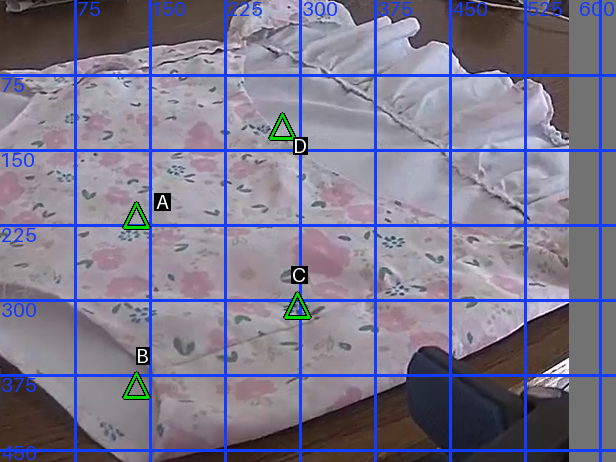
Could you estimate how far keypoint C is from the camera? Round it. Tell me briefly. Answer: Seen from the camera, keypoint C lies at a depth of 26 cm.
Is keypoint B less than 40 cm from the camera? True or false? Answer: true
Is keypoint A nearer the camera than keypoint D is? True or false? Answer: true
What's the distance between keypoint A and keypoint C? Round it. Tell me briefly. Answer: Taking depth into account, keypoint A and keypoint C are 10 cm apart.
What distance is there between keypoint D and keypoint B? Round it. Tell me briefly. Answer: As the crow flies, keypoint D to keypoint B is 21 cm.
